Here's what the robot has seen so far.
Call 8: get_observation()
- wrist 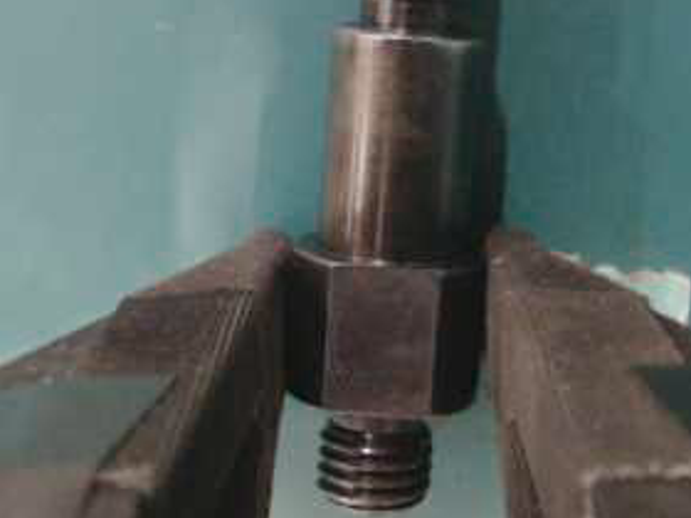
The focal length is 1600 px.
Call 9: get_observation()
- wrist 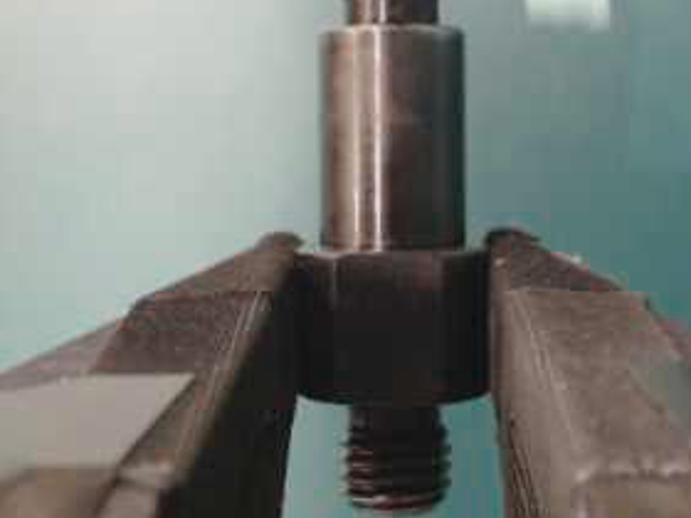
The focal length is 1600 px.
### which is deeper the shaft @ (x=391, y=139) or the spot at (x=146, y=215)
I'd go with the spot at (x=146, y=215).

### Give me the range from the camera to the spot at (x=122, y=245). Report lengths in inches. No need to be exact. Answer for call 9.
Somewhere near 9 inches.

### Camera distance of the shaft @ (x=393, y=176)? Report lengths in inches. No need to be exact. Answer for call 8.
That's 6 inches.

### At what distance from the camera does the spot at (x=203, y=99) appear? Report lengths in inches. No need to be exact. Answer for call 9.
Estimated at 9 inches.

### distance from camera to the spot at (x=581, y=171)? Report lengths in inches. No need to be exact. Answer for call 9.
Maybe 9 inches.

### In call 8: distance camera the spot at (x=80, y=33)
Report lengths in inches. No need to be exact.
I'd say 6 inches.

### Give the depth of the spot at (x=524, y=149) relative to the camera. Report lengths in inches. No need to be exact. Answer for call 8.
The spot at (x=524, y=149) sits about 6 inches away.

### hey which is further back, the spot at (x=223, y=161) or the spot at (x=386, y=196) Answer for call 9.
It's the spot at (x=223, y=161).

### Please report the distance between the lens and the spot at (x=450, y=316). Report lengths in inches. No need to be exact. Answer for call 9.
Maybe 6 inches.

